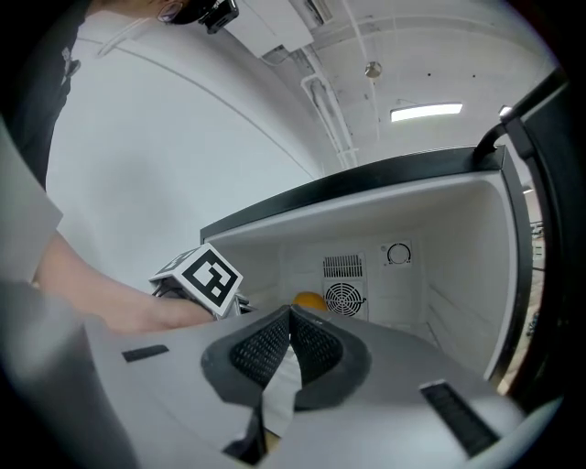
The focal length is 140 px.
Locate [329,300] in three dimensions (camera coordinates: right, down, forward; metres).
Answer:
(0.081, 0.150, 0.289)

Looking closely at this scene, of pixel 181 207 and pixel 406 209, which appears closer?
pixel 406 209

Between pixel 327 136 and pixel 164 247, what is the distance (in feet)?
8.880

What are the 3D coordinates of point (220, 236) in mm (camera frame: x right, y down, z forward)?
(-111, 4, 196)

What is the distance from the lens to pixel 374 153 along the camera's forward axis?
106.85 inches

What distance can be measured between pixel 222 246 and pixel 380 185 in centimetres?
25.2

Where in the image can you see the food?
(309,299)

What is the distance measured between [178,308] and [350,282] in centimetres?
28.5

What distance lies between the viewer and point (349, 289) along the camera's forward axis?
0.873 ft

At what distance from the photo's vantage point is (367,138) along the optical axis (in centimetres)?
232.7

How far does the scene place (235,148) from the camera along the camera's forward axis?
680mm

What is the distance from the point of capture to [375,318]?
0.764 ft

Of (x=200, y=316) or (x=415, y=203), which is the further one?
(x=200, y=316)

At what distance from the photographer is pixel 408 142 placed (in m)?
2.170

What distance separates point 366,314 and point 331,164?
2.891 metres

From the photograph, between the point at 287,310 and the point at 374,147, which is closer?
the point at 287,310

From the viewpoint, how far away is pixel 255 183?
0.789m

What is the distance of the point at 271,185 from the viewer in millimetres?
927
